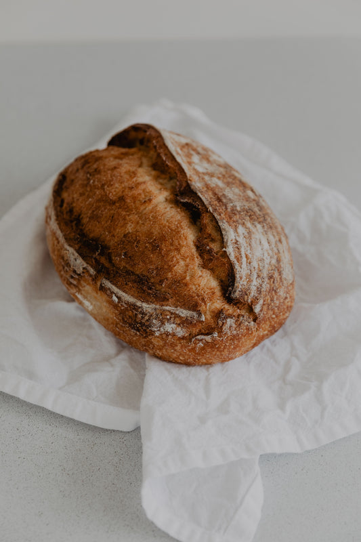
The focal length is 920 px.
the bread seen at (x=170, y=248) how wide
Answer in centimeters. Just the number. 16.9
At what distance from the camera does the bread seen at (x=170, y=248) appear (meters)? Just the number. 0.751
